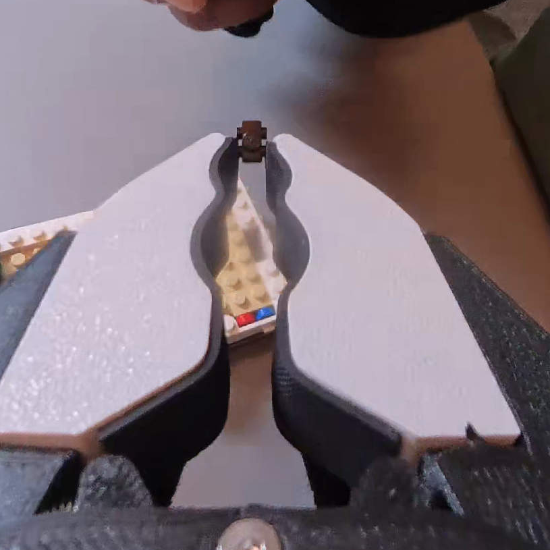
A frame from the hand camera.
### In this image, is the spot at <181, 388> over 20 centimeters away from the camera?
No

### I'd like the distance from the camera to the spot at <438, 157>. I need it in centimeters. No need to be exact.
Approx. 29 centimeters

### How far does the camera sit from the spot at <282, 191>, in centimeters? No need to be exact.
Approx. 11 centimeters

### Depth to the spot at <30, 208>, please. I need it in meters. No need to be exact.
Approx. 0.23 meters

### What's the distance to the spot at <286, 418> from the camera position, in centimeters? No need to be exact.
Approx. 8 centimeters

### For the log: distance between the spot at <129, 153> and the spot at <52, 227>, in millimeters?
Approx. 66 millimeters

